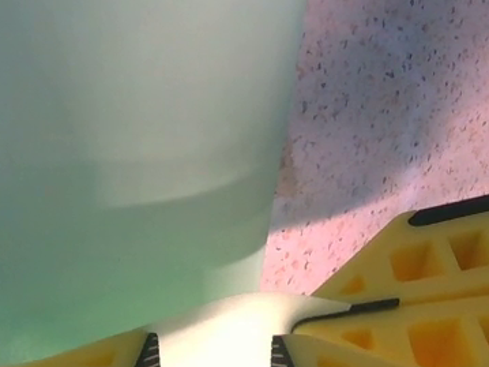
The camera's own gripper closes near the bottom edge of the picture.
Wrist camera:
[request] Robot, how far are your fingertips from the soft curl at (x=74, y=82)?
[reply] The Euclidean distance from the gripper fingertips to the soft curl at (x=74, y=82) is 0.055 m.
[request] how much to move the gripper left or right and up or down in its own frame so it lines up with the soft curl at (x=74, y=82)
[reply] The in-plane displacement from the gripper axis to the soft curl at (x=74, y=82) amounts to 0.026 m left and 0.043 m up.
